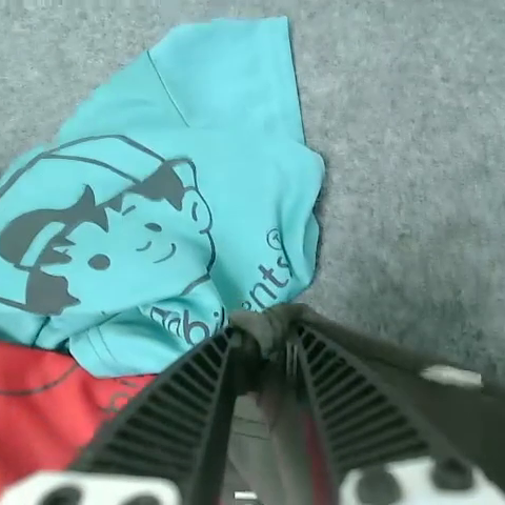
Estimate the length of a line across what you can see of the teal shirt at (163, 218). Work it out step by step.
Actual size ~ 19.9 cm
Opposite edges: (11, 337), (300, 112)
Apparent size = sqrt((300 - 11)**2 + (337 - 112)**2) = 366 px
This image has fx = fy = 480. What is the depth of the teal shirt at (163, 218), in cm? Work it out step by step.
Distance from the camera = focal length * actual size / apparent size = 480 * 19.9 / 366 = 26.1 cm
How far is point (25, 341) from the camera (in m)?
0.229
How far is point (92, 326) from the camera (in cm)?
23.0
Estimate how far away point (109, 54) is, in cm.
31.5
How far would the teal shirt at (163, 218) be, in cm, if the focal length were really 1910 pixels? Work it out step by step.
Distance from the camera = focal length * actual size / apparent size = 1910 * 19.9 / 366 = 103.8 cm
